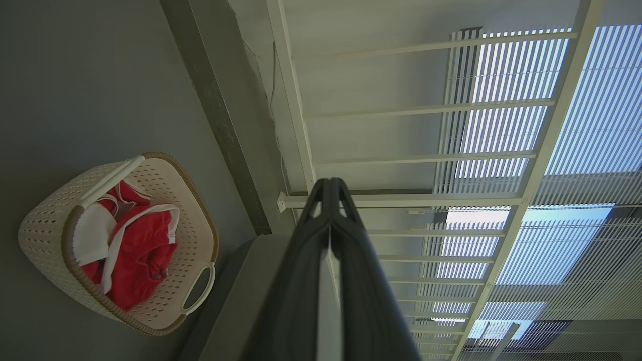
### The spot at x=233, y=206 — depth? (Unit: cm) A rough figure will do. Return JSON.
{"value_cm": 88}

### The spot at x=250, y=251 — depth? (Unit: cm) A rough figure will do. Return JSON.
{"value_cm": 76}

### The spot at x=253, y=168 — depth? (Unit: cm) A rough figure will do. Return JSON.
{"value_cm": 87}

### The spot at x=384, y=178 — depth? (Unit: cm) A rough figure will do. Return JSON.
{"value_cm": 118}

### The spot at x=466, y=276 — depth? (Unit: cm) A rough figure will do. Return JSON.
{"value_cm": 123}

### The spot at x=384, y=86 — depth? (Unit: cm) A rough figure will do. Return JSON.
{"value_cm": 100}

